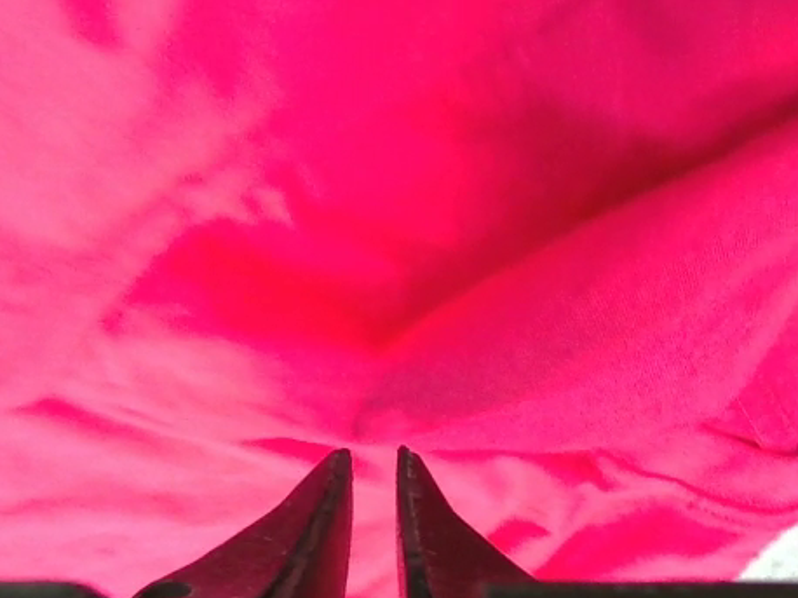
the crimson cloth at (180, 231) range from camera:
0.151 m
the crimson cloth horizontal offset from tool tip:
0.043 m left
